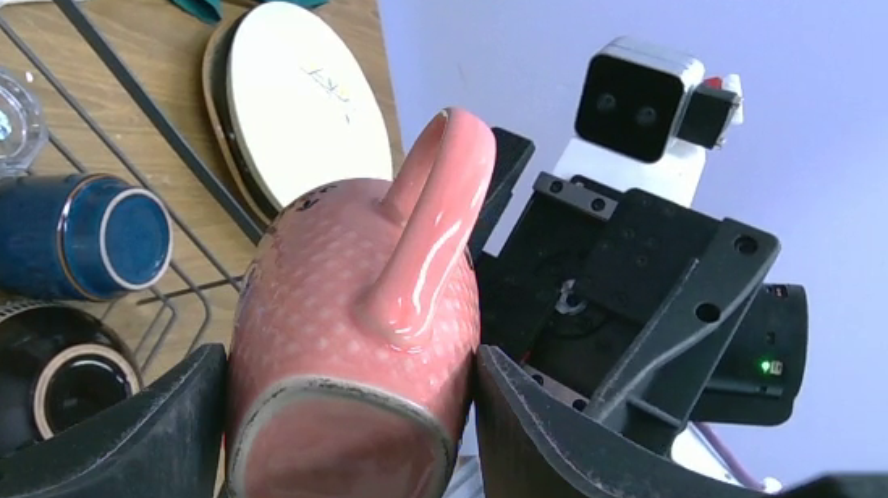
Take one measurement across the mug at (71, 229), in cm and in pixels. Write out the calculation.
Real size ≈ 5.9 cm
Edge pixels: (71, 175), (71, 298)
Apparent size = 298 - 175 = 123 px
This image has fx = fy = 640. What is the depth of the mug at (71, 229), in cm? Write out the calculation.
Depth = focal length * real size / apparent size = 640 * 5.9 / 123 = 30.7 cm
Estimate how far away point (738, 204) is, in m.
0.654
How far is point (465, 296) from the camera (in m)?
0.143
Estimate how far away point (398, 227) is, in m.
0.149
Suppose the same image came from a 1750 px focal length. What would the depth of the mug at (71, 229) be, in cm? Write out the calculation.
Depth = focal length * real size / apparent size = 1750 * 5.9 / 123 = 83.9 cm
